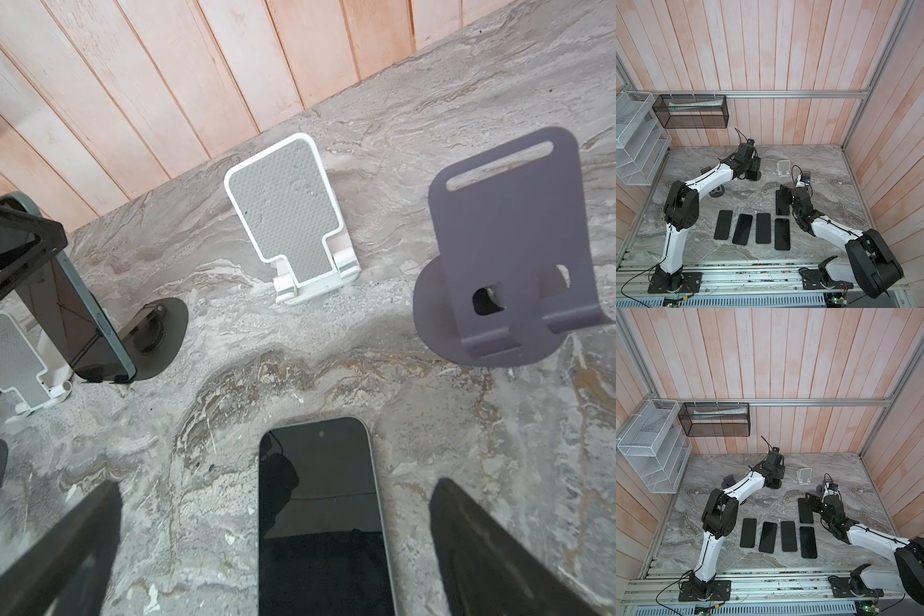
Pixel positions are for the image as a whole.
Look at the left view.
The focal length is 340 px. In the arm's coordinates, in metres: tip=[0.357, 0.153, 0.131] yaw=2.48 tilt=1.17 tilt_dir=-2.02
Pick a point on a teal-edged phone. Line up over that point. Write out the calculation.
Teal-edged phone: pixel (88, 330)
Going straight down, the gripper lands at: (370, 536)
Error right in the picture ≈ -0.178 m
Error up in the picture ≈ 0.130 m
Picture right, in the arm's axes = (cos(yaw), sin(yaw)) = (cos(2.48), sin(2.48)) = (-0.789, 0.614)
Picture up, in the arm's axes = (-sin(yaw), cos(yaw)) = (-0.614, -0.789)
Move = error right × picture right + error up × picture up = -0.178 × (-0.789, 0.614) + 0.130 × (-0.614, -0.789) = (0.061, -0.212) m
Goal = tip + move = (0.357, 0.153) + (0.061, -0.212) = (0.418, -0.059) m
Length of the move = √(0.061² + (-0.212)²) = 0.221 m
Lined up to begin with (within 0.02 m)? 0.221 ≥ 0.02, so no
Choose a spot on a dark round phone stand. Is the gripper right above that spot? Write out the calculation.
Dark round phone stand: pixel (163, 330)
Going straight down, the gripper lands at: (370, 536)
Error right in the picture ≈ -0.170 m
Error up in the picture ≈ 0.165 m
Picture right, in the arm's axes = (cos(yaw), sin(yaw)) = (cos(2.48), sin(2.48)) = (-0.789, 0.614)
Picture up, in the arm's axes = (-sin(yaw), cos(yaw)) = (-0.614, -0.789)
Move = error right × picture right + error up × picture up = -0.170 × (-0.789, 0.614) + 0.165 × (-0.614, -0.789) = (0.033, -0.235) m
Goal = tip + move = (0.357, 0.153) + (0.033, -0.235) = (0.390, -0.082) m
Length of the move = √(0.033² + (-0.235)²) = 0.237 m
Lined up (within 0.02 m)? 0.237 ≥ 0.02, so no
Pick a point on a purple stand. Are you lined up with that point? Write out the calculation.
Purple stand: pixel (503, 255)
Going straight down, the gripper lands at: (370, 536)
Error right in the picture ≈ 0.092 m
Error up in the picture ≈ 0.092 m
Picture right, in the arm's axes = (cos(yaw), sin(yaw)) = (cos(2.48), sin(2.48)) = (-0.789, 0.614)
Picture up, in the arm's axes = (-sin(yaw), cos(yaw)) = (-0.614, -0.789)
Move = error right × picture right + error up × picture up = 0.092 × (-0.789, 0.614) + 0.092 × (-0.614, -0.789) = (-0.129, -0.016) m
Goal = tip + move = (0.357, 0.153) + (-0.129, -0.016) = (0.228, 0.137) m
Length of the move = √((-0.129)² + (-0.016)²) = 0.130 m
Lined up (within 0.02 m)? 0.130 ≥ 0.02, so no
